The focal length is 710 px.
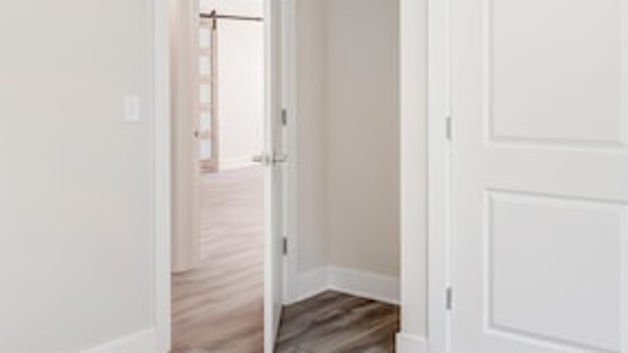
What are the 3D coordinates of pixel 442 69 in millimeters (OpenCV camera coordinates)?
(550, -457, 2987)

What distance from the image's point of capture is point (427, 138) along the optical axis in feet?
10.1

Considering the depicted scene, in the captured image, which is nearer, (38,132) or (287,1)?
(38,132)

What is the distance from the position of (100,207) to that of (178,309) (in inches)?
45.3

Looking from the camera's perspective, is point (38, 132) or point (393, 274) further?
point (393, 274)

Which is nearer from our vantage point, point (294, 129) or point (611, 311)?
point (611, 311)

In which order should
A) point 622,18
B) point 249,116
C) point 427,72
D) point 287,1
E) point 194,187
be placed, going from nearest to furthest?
point 622,18
point 427,72
point 287,1
point 194,187
point 249,116

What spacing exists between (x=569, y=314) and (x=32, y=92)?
90.2 inches

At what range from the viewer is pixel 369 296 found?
172 inches

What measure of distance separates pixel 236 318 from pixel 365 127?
131 cm

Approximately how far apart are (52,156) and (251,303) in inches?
66.5

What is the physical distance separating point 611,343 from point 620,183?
23.6 inches

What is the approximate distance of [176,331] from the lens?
378 cm

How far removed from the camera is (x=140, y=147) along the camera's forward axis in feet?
10.9

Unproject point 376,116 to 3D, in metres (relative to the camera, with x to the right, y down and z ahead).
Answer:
(0.37, -0.36, 4.19)

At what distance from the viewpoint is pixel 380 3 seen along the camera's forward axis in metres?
4.06

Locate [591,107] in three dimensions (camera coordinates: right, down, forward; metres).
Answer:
(1.04, -0.26, 2.62)

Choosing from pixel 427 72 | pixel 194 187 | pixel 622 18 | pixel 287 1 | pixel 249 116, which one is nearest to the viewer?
pixel 622 18

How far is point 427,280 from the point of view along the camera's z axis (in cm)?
317

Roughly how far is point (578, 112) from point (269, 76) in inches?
60.6

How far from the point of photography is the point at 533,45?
2.73 meters

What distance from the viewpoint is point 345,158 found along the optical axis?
172 inches

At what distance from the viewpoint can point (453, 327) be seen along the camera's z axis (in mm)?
3131
